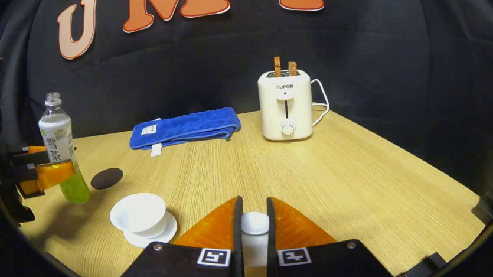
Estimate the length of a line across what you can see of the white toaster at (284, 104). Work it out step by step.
Physical size ≈ 12.5 cm
Edges: (260, 106), (311, 103)
Size in the image = sqrt((311 - 260)^2 + (106 - 103)^2) = 51 px
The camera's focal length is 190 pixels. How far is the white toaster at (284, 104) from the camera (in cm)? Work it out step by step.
Depth = focal length * physical size / size in the image = 190 * 12.5 / 51 = 46.6 cm
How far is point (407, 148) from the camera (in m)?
0.545
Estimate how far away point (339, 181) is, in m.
0.278
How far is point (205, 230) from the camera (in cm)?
9.2
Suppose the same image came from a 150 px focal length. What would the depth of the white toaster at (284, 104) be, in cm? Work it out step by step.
Depth = focal length * physical size / size in the image = 150 * 12.5 / 51 = 36.8 cm
